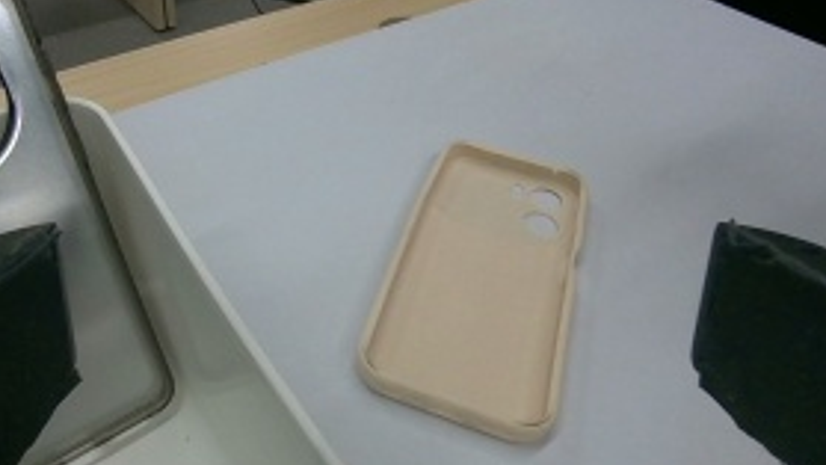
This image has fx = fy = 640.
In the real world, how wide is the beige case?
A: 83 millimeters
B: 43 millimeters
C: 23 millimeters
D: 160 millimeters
A
